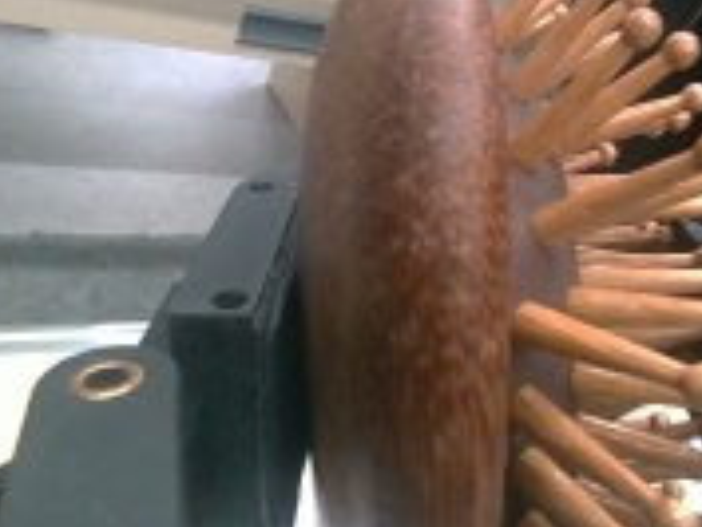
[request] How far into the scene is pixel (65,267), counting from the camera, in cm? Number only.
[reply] 137.1
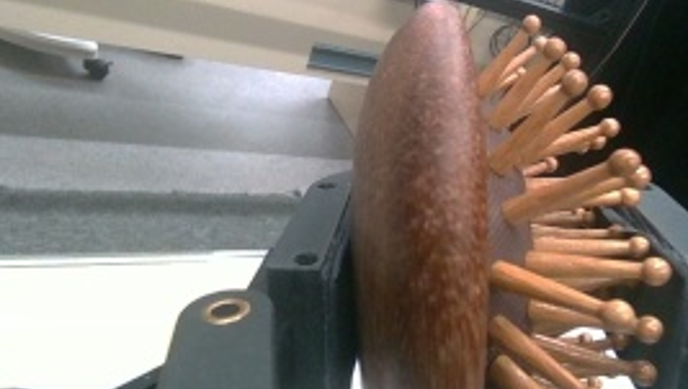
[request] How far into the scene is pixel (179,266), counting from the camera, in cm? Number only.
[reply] 38.4
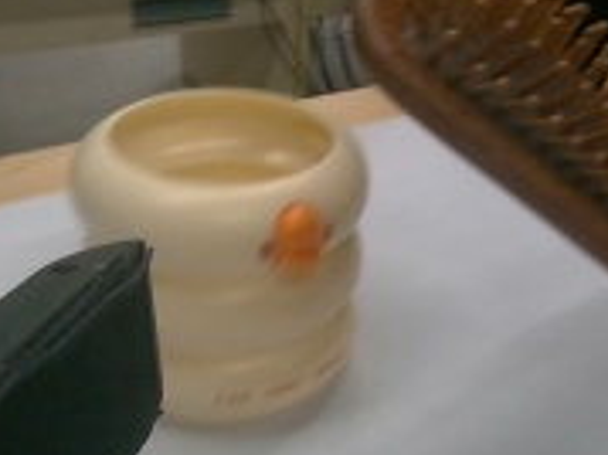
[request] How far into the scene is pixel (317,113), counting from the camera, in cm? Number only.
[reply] 28.4
